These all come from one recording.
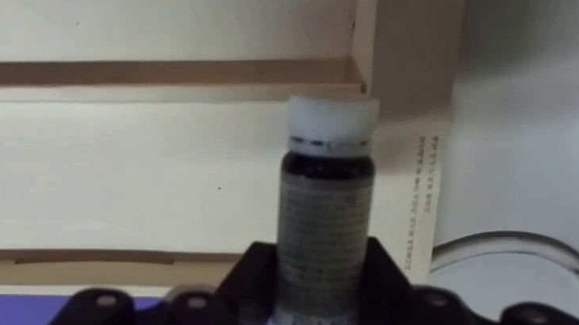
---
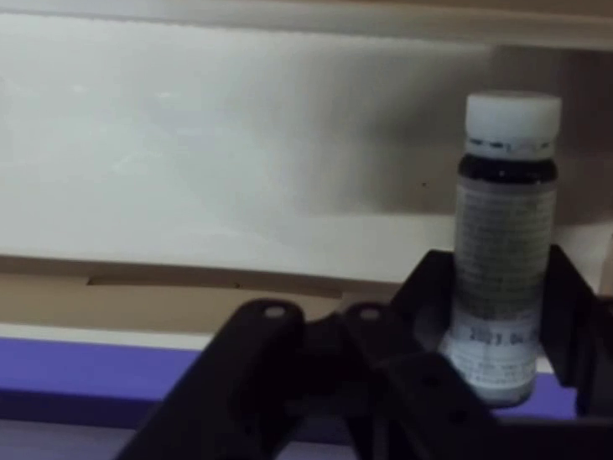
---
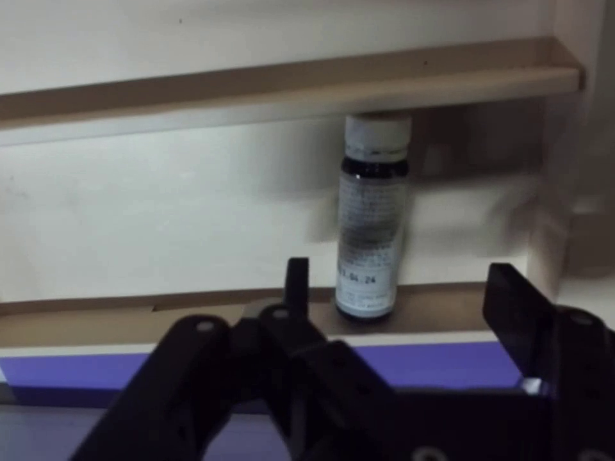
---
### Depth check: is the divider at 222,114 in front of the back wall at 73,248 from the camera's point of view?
yes

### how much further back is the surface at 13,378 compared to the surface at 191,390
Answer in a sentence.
My estimate is 14.8 centimeters.

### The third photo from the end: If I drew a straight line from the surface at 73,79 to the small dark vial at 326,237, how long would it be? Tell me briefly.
Looks like 16.0 centimeters.

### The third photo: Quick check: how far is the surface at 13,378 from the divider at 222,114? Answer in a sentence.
I get 18.9 centimeters.

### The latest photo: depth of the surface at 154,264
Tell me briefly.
Somewhere near 20.4 centimeters.

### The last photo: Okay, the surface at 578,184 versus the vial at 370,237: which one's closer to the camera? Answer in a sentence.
The surface at 578,184 is nearer the lens.

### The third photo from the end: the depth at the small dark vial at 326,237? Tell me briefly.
Depth: 15.3 centimeters.

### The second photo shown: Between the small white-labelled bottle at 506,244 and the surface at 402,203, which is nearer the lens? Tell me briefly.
Looks like the small white-labelled bottle at 506,244.

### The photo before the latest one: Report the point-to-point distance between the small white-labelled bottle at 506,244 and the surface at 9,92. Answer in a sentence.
My estimate is 14.1 centimeters.

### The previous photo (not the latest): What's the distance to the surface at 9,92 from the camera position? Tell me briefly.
18.0 centimeters or so.

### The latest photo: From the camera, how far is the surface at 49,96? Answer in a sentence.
Its depth is about 17.3 centimeters.

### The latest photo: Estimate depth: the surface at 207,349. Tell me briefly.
Around 10.5 centimeters.

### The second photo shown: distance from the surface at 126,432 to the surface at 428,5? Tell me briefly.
17.9 centimeters or so.

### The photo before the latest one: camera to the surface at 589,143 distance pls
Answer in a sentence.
I'd estimate 16.8 centimeters.

